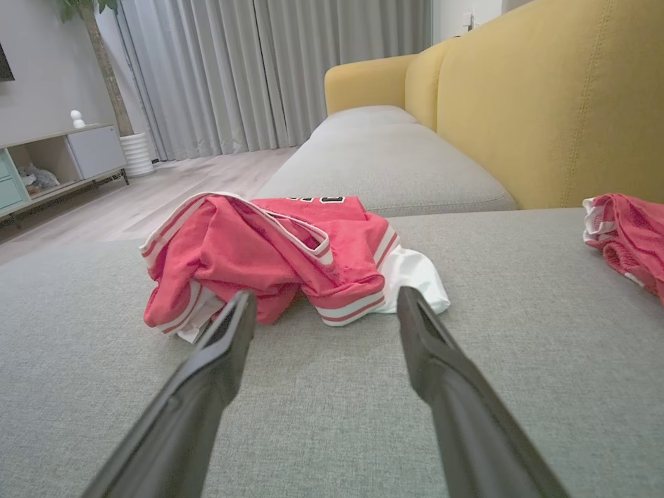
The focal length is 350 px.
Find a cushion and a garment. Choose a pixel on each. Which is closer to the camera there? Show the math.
Cushion: at (381, 160), depth ≈ 83.5 cm
Garment: at (279, 246), depth ≈ 25.9 cm
Compare the depths: 25.9 < 83.5
Closer to the camera: garment
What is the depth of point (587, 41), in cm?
48.6
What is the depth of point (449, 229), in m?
0.415
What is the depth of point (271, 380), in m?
0.235
